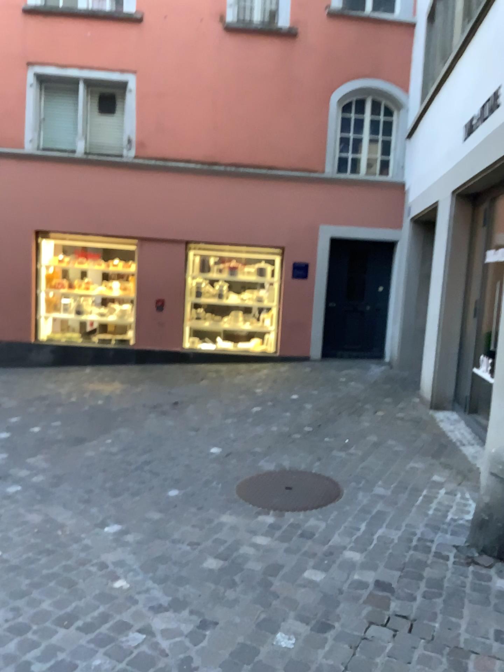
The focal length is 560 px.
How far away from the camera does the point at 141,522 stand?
10.8 feet

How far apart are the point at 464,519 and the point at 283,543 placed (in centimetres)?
114

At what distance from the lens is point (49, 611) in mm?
2340

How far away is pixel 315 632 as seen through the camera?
88.5 inches

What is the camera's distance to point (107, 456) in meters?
4.52

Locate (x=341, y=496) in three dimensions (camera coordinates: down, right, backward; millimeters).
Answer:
(1106, 596, -3705)

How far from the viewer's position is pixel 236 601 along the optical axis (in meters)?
2.47

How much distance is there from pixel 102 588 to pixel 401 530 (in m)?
1.66

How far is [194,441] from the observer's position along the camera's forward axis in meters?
4.98

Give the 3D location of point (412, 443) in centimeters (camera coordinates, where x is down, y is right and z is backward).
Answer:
(101, 142, -494)

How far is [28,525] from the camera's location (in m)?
3.27

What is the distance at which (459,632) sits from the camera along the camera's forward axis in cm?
225

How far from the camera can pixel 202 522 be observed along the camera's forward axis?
3.30m

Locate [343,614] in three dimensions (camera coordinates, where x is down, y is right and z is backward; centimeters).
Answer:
(121, 39, -237)
